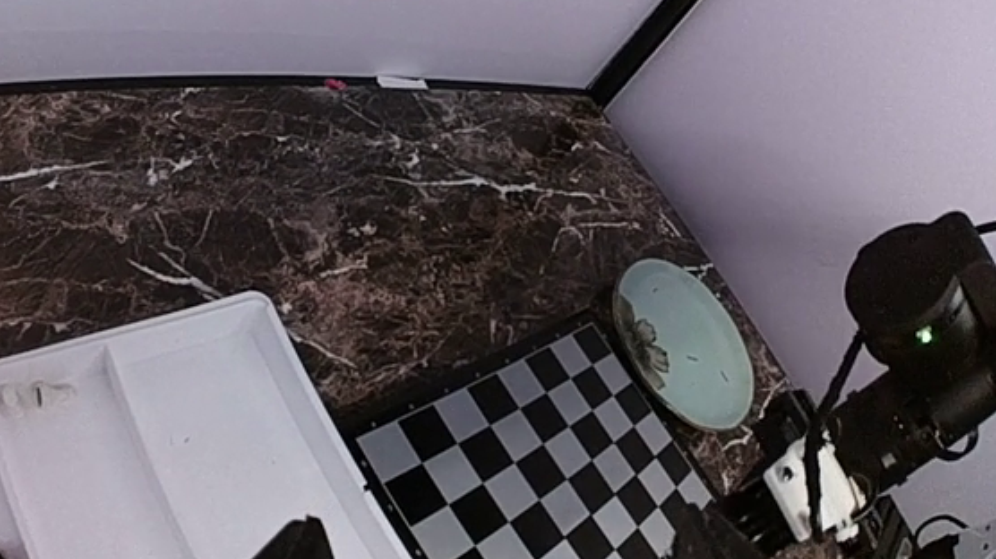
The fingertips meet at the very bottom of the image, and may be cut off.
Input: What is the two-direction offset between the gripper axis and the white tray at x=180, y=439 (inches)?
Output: 7.1 in left, 6.0 in down
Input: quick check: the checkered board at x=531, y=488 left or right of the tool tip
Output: Right
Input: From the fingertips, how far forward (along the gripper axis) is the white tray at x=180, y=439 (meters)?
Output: Roughly 0.167 m
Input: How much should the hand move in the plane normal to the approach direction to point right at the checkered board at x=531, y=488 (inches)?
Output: 1.0 in right, 9.5 in down
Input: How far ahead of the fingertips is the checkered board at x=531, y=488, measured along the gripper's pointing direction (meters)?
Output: Roughly 0.227 m
